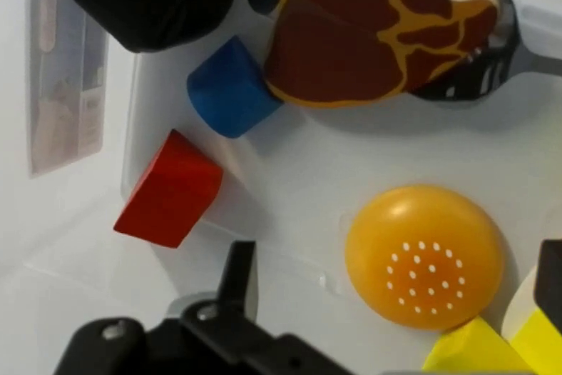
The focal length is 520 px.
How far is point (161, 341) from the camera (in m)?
0.113
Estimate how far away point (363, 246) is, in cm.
24.1
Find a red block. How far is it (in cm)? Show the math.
Position in the image: (171, 189)
Opposite edges: (144, 239), (202, 151)
Size in pixels = √((202 - 144)² + (239 - 151)²) = 105 px
Physical size ≈ 4.9 cm
Distance = focal length · physical size / size in pixels = 520 · 4.9 / 105 = 24.3 cm
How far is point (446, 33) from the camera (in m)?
0.183
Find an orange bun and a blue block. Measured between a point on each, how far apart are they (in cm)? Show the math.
Orange bun: at (423, 259), depth ≈ 22.6 cm
Blue block: at (232, 88), depth ≈ 21.9 cm
Difference across the image ≈ 10.9 cm
Depth difference = 22.6 - 21.9 = 0.7 cm
Straight-line distance = √(difference across the image² + depth difference²) = √(10.9² + 0.7²) = 10.9 cm
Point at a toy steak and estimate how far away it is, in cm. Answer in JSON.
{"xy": [357, 27], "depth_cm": 18.8}
